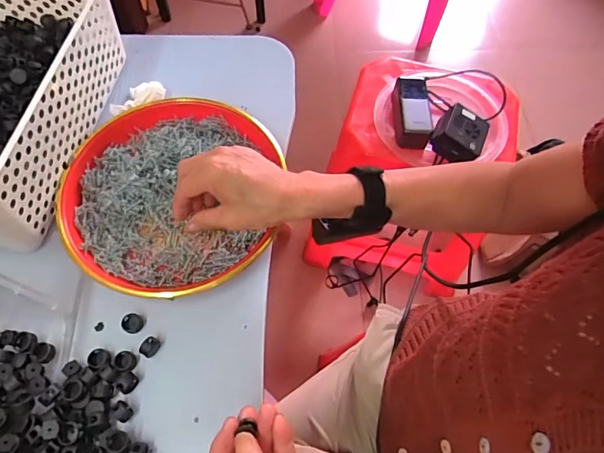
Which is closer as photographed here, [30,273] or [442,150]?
[30,273]

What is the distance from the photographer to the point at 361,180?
378mm

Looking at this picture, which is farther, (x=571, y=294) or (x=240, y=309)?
(x=240, y=309)

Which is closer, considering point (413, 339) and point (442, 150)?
point (413, 339)

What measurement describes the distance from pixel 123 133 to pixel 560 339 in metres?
0.446

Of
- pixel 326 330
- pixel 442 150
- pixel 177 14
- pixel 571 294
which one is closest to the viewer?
pixel 571 294

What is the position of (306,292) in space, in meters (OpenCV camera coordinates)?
(0.011, 0.168, 1.095)

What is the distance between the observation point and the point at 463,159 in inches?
29.19

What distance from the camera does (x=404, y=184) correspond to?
385 millimetres

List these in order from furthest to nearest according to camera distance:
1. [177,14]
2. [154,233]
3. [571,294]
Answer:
1. [177,14]
2. [154,233]
3. [571,294]

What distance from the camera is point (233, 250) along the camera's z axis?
0.418 m

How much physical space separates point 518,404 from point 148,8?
175.4 cm

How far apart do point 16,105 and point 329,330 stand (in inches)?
32.53

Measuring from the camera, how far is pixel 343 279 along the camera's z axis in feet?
3.453

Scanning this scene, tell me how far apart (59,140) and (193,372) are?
0.839 ft

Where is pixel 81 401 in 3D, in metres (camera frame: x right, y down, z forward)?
(-0.181, 0.144, 0.356)

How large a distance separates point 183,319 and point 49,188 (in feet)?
0.603

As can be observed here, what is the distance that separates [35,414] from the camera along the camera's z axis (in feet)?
1.135

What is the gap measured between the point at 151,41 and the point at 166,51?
20 millimetres

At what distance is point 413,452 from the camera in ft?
1.278

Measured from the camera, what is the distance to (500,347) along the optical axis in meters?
0.276

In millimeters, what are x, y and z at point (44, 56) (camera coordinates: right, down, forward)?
(-290, -192, 489)

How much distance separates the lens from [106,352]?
38.2 centimetres
